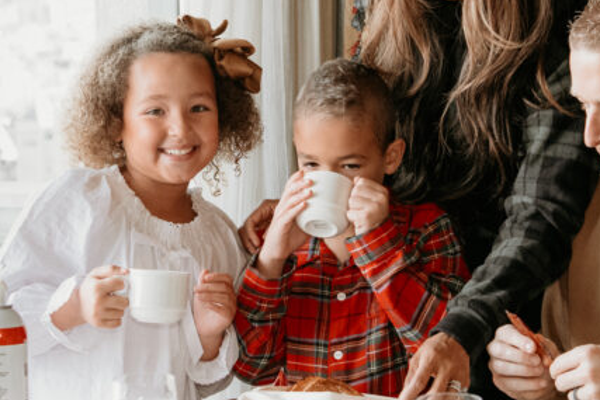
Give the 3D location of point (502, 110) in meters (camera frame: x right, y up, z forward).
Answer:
(0.36, 0.16, 2.17)

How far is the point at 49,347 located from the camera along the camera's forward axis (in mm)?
2144

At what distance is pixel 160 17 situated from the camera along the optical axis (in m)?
2.99

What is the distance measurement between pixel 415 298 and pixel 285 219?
26 cm

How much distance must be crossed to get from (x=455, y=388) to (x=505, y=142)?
21.2 inches

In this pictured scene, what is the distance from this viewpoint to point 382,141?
2242 mm

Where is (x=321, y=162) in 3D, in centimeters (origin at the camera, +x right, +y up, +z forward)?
(4, 7, 219)

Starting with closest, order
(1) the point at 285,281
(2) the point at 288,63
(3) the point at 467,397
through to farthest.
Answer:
(3) the point at 467,397
(1) the point at 285,281
(2) the point at 288,63

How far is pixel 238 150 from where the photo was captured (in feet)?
8.10

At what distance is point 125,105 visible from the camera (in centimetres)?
223

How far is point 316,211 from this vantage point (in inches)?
79.3

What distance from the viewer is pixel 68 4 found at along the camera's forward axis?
13.5 feet

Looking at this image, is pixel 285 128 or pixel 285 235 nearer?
pixel 285 235

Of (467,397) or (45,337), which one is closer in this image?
(467,397)

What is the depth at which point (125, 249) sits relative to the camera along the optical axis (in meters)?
2.17

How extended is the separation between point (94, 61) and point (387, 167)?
1.86 ft

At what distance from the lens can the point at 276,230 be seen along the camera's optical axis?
2112 millimetres

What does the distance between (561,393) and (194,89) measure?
0.82 m

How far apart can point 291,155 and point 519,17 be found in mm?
763

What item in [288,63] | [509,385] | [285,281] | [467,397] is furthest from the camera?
[288,63]

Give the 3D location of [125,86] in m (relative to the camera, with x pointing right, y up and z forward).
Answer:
(-0.31, 0.20, 2.23)

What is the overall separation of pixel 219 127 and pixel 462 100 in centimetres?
50

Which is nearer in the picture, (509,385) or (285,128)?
(509,385)
